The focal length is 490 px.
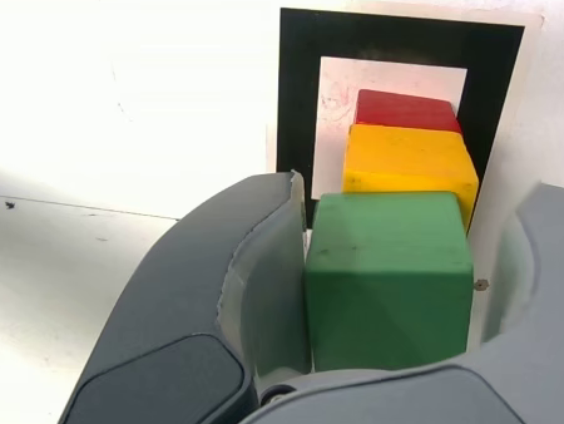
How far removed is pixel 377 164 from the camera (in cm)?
14.9

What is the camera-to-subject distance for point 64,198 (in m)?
0.274

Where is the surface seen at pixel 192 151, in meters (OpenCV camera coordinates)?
(-0.044, -0.030, 0.244)

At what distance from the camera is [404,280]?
113mm

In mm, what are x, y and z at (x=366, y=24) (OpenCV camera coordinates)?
(35, -77, 200)

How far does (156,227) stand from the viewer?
0.897ft

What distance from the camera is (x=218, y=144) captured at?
240 mm

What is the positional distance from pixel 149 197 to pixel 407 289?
18.2 centimetres

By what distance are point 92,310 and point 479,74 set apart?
264mm

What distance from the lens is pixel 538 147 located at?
0.699 ft

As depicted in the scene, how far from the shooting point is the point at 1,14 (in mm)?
226

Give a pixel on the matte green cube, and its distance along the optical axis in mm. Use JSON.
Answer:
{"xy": [387, 277], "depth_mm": 113}

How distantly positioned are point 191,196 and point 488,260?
157 millimetres

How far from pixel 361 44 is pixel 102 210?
0.165m

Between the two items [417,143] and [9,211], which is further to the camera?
[9,211]

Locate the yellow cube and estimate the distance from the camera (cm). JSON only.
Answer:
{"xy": [407, 163], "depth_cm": 15.0}

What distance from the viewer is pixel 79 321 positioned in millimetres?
325

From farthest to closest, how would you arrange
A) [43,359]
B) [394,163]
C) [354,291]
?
1. [43,359]
2. [394,163]
3. [354,291]
